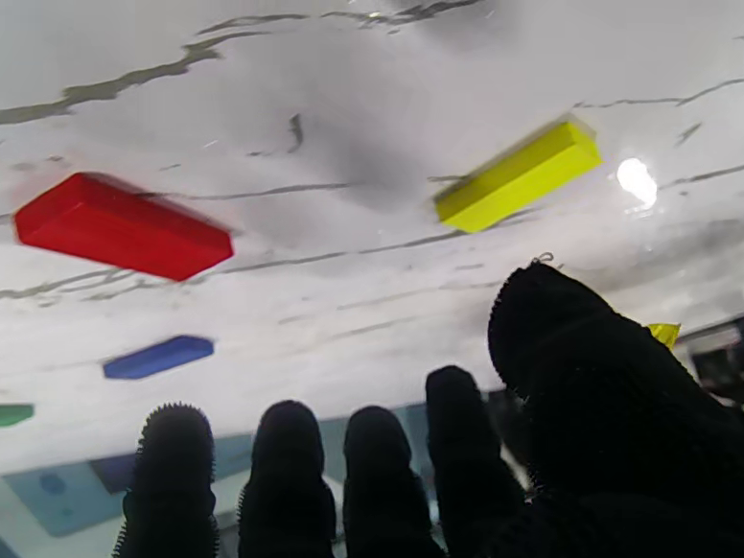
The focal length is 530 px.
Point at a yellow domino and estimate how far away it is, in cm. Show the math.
Location: (559, 156)
Edge pixels: (442, 222), (590, 137)
Size in the image = √((590 - 442)² + (222 - 137)²) = 171 px
Real size ≈ 4.6 cm
Depth = focal length × real size / size in the image = 530 × 4.6 / 171 = 14.3 cm
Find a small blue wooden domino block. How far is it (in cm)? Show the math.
Location: (184, 348)
Edge pixels: (104, 376), (209, 340)
Size in the image = √((209 - 104)² + (376 - 340)²) = 111 px
Real size ≈ 4.5 cm
Depth = focal length × real size / size in the image = 530 × 4.5 / 111 = 21.5 cm
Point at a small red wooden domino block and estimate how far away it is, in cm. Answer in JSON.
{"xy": [90, 221], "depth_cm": 10.5}
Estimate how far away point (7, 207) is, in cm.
10.5
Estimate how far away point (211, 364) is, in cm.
26.0
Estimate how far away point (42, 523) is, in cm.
59.6
